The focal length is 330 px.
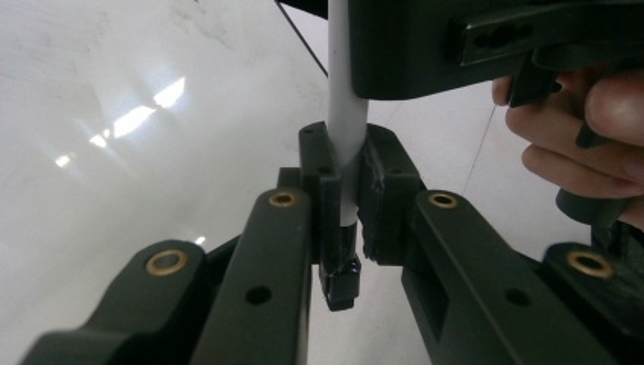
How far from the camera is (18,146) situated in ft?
0.457

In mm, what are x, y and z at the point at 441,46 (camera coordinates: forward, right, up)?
(70, 26, 29)

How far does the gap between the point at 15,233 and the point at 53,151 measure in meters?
0.037

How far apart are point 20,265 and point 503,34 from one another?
184 mm

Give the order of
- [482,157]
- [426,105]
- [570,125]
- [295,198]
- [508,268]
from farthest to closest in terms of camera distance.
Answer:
[426,105] > [482,157] > [570,125] > [295,198] > [508,268]

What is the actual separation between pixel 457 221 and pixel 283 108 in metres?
0.185

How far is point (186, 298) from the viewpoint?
55 millimetres

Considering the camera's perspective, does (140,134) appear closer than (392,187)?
No

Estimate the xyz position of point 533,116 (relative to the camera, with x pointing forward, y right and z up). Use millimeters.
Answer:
(136, 89, 27)

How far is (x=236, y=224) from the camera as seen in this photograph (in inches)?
7.70

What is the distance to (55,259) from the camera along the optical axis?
140mm

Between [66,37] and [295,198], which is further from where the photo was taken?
[66,37]

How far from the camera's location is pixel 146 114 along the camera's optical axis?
17.5 centimetres

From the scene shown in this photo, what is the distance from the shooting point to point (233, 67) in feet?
0.706

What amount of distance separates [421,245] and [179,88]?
169mm

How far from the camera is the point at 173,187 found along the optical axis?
6.96 inches

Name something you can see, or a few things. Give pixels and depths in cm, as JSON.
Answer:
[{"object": "white marker", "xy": [347, 114], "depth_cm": 9.4}]

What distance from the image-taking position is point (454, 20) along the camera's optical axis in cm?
6.7
